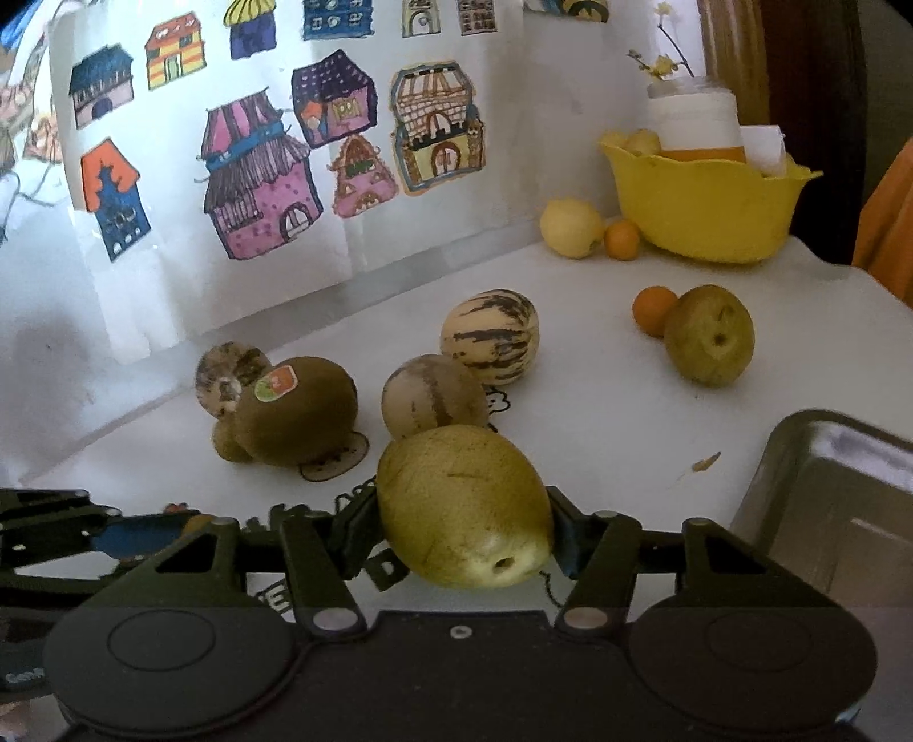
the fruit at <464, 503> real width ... 0.046 meters
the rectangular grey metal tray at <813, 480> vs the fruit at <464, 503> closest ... The fruit
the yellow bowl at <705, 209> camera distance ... 0.270 meters
